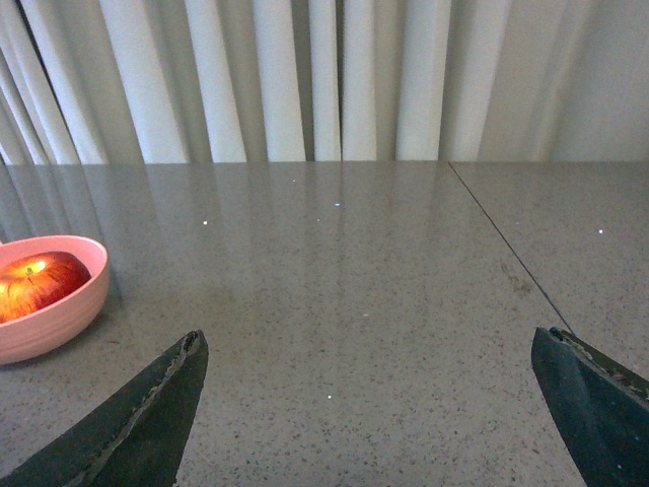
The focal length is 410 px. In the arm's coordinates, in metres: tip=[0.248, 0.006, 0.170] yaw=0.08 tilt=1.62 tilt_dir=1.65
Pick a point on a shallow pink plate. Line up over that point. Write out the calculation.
Shallow pink plate: at (30, 335)
Spot straight below the gripper: below the image
Error right in the image ~ -0.225 m
Error up in the image ~ 0.147 m
Image right, in the arm's axes = (cos(yaw), sin(yaw)) = (cos(0.08), sin(0.08)) = (0.997, 0.080)
Image up, in the arm's axes = (-sin(yaw), cos(yaw)) = (-0.080, 0.997)
Move = error right * image right + error up * image up = -0.225 * (0.997, 0.080) + 0.147 * (-0.080, 0.997) = (-0.236, 0.129) m
Target = tip + move = (0.248, 0.006) + (-0.236, 0.129) = (0.012, 0.135) m
Length of the move = sqrt((-0.236)**2 + 0.129**2) = 0.269 m
Lined up before moving (within 0.02 m)? 0.269 >= 0.02, so no
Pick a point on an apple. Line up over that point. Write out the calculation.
Apple: at (39, 279)
Spot straight below the gripper: below the image
Error right in the image ~ -0.239 m
Error up in the image ~ 0.189 m
Image right, in the arm's axes = (cos(yaw), sin(yaw)) = (cos(0.08), sin(0.08)) = (0.997, 0.080)
Image up, in the arm's axes = (-sin(yaw), cos(yaw)) = (-0.080, 0.997)
Move = error right * image right + error up * image up = -0.239 * (0.997, 0.080) + 0.189 * (-0.080, 0.997) = (-0.253, 0.169) m
Target = tip + move = (0.248, 0.006) + (-0.253, 0.169) = (-0.005, 0.175) m
Length of the move = sqrt((-0.253)**2 + 0.169**2) = 0.304 m
Lined up before moving (within 0.02 m)? 0.304 >= 0.02, so no
